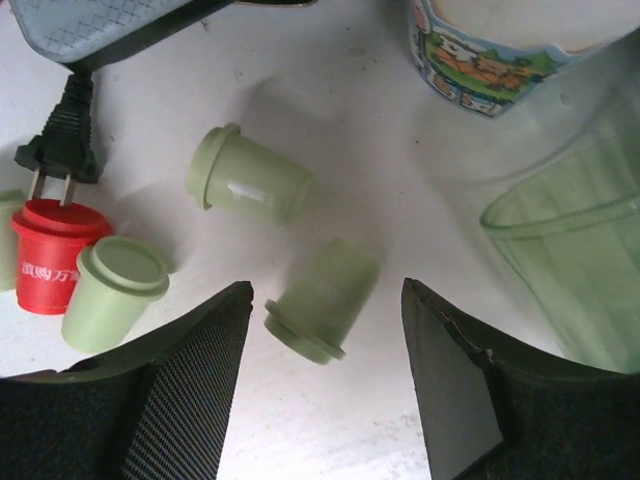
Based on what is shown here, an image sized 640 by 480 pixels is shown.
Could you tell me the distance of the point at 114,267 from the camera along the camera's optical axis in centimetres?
15.8

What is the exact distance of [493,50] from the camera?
0.110 meters

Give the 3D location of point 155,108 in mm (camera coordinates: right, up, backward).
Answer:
(-75, 60, -186)

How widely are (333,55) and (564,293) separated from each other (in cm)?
13.1

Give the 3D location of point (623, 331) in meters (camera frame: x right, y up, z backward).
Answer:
(0.078, -0.023, -0.102)

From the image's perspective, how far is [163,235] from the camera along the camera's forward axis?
185 mm

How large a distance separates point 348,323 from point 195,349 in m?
0.074

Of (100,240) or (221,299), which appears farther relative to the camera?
(100,240)

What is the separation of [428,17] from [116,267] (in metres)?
0.140

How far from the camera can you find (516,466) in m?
0.064

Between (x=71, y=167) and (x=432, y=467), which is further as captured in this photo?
(x=71, y=167)

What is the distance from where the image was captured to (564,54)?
0.104 meters

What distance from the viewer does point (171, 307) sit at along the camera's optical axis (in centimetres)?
18.4

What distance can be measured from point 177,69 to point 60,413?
0.171 meters

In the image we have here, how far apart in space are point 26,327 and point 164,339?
0.147m

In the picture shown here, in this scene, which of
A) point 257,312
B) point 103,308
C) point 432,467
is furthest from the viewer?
point 257,312

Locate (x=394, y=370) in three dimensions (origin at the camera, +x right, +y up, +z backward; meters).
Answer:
(0.032, -0.055, -0.171)

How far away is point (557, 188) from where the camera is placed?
0.163 metres

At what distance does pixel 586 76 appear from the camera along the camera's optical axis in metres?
0.161

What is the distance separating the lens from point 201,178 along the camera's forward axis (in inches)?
5.93

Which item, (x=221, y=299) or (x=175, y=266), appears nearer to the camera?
(x=221, y=299)

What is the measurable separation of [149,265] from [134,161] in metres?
0.051

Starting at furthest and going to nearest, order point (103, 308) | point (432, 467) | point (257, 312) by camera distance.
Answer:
point (257, 312), point (103, 308), point (432, 467)
